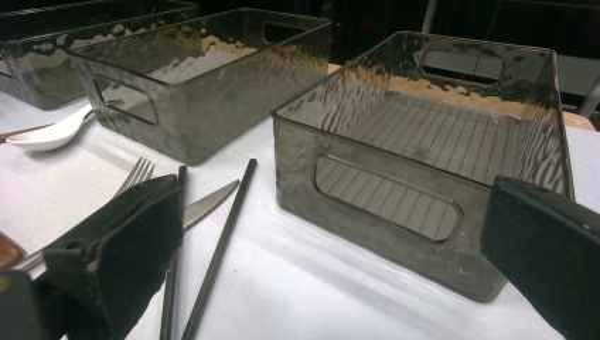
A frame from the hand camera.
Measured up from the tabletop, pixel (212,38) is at 4.7 cm.
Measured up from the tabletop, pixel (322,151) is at 6.5 cm.
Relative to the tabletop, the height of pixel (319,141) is 7.1 cm.
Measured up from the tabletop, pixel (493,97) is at 2.2 cm.
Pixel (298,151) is 5.9 cm above the tabletop.
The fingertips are 9.1 cm off the tabletop.
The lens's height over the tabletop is 16.5 cm.
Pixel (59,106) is 0.0 cm above the tabletop.
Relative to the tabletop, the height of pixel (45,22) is 6.0 cm.
